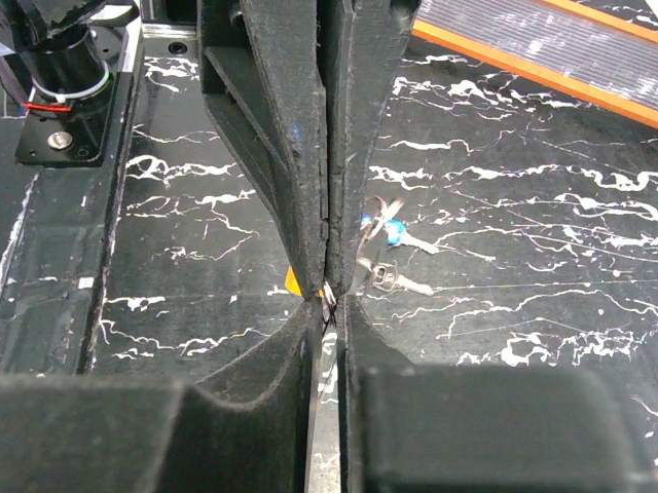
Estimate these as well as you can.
From the camera's viewpoint, the farther of pixel (533,178) and pixel (373,263) is pixel (533,178).
The scene depth at pixel (291,127) is eleven centimetres.
The z-distance from the camera to pixel (564,331) is thirty-seven centimetres.
Of pixel (575,354) and pixel (642,160), the lower depth value goes to pixel (575,354).
